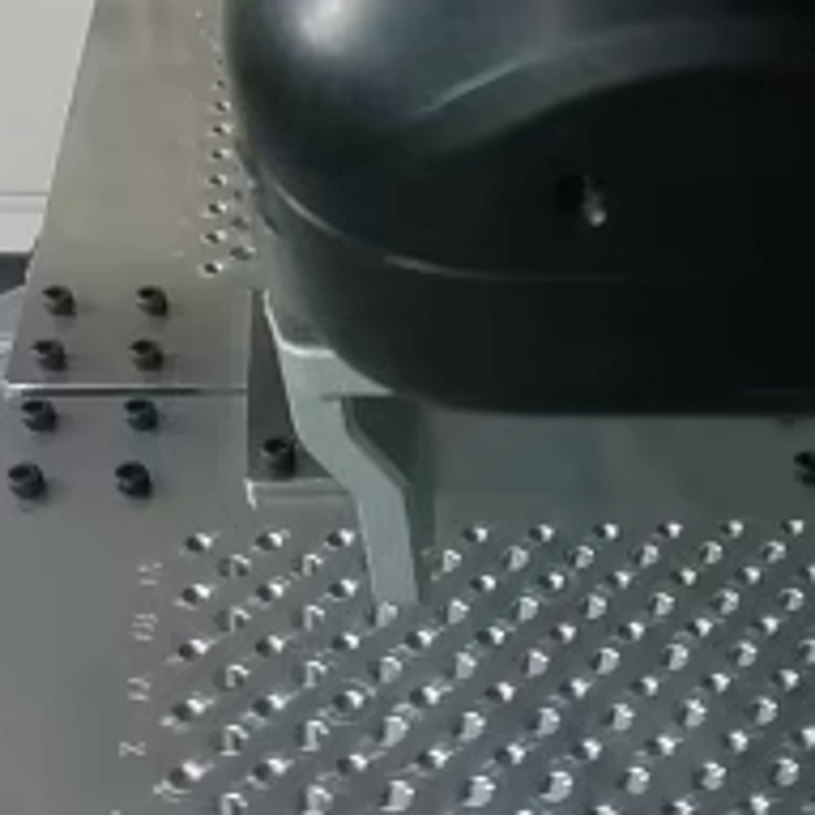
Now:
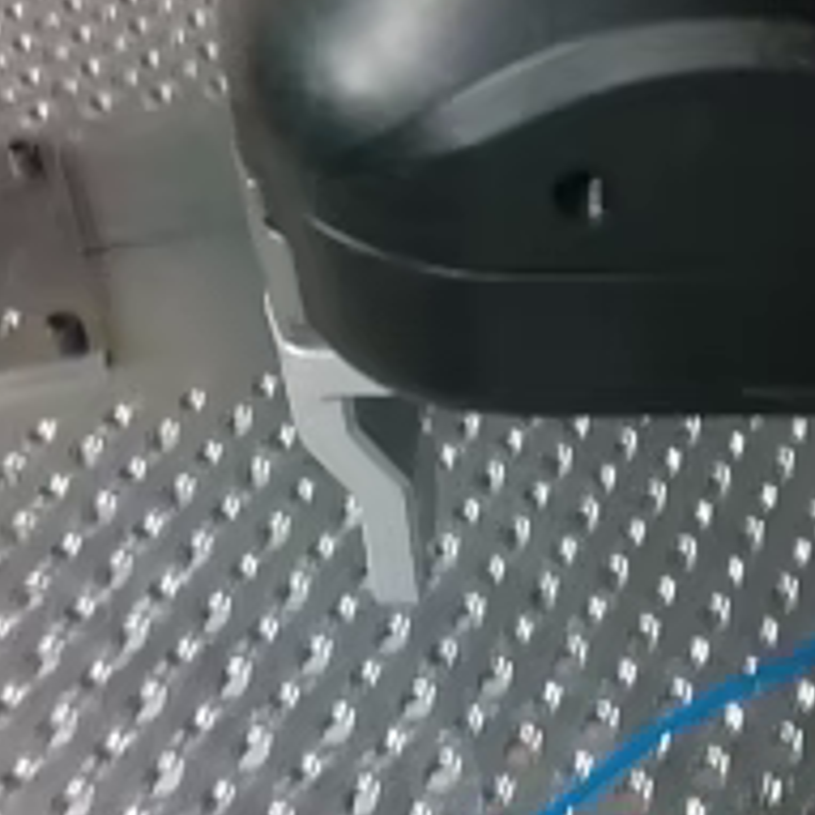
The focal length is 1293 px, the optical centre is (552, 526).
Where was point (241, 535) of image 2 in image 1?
[504, 662]
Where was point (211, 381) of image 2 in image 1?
[496, 521]
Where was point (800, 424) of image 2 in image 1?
out of view
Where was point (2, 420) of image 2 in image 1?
[309, 520]
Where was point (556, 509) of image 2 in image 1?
[806, 699]
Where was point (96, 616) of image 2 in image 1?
[362, 709]
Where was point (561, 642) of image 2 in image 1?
out of view
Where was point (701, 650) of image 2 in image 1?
out of view
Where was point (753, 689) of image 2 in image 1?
out of view
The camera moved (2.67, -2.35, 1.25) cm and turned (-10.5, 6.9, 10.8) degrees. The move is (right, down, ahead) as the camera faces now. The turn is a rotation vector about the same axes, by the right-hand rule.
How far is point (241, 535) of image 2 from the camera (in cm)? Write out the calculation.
Same point in image 1: (504, 662)
Lens distortion: small
Corrected for the turn = (504, 662) rotated by (10.5, -6.9, -10.8) degrees = (352, 447)
Shift in x = 352 - 241 = 111 px
Pixels from centre = 352 - 552 = -200 px
Depth = (focal length * move right - pixels from centre * move ahead) / shift = (1293 * 2.67 - (-200) * 1.25) / 111 = (3452.31 - (-250)) / 111 = 3702.31 / 111 = 33.4 cm
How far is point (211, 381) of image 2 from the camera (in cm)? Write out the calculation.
Same point in image 1: (496, 521)
Lens distortion: small
Corrected for the turn = (496, 521) rotated by (10.5, -6.9, -10.8) degrees = (314, 307)
Shift in x = 314 - 211 = 103 px
Pixels from centre = 314 - 552 = -238 px
Depth = (focal length * move right - pixels from centre * move ahead) / shift = (1293 * 2.67 - (-238) * 1.25) / 103 = (3452.31 - (-297.5)) / 103 = 3749.81 / 103 = 36.4 cm
